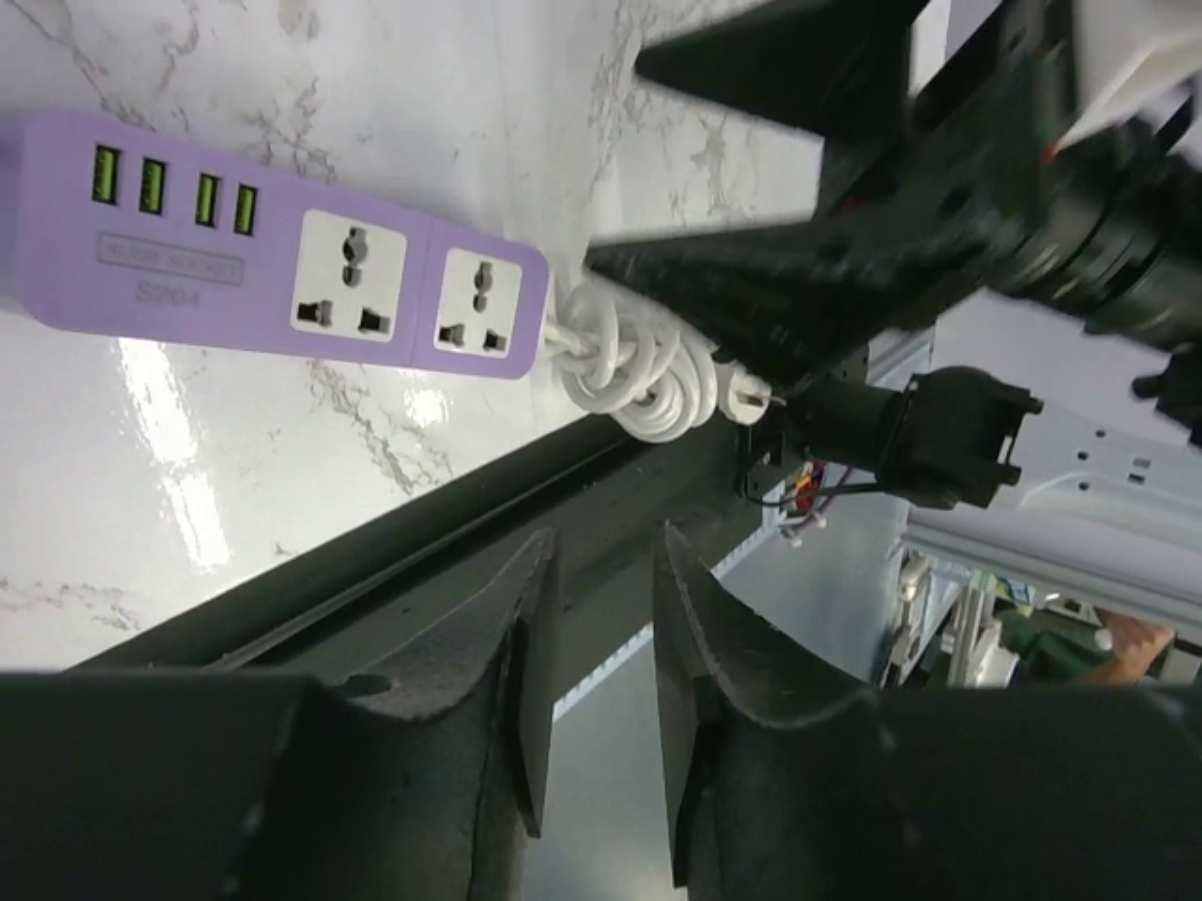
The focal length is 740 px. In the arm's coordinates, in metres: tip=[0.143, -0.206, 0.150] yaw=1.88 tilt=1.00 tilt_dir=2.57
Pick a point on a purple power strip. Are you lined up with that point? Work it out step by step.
Purple power strip: pixel (102, 267)
Going straight down, the gripper lands at: (263, 424)
Gap right in the picture ~ -0.046 m
Gap up in the picture ~ 0.054 m
Picture right, in the arm's axes = (cos(yaw), sin(yaw)) = (cos(1.88), sin(1.88)) = (-0.304, 0.953)
Picture up, in the arm's axes = (-sin(yaw), cos(yaw)) = (-0.953, -0.304)
Move = gap right * picture right + gap up * picture up = -0.046 * (-0.304, 0.953) + 0.054 * (-0.953, -0.304) = (-0.037, -0.060) m
Target = tip + move = (0.143, -0.206) + (-0.037, -0.060) = (0.106, -0.266) m
Distance to move = sqrt((-0.037)**2 + (-0.060)**2) = 0.070 m
Lined up (within 0.02 m)? 0.070 >= 0.02, so no
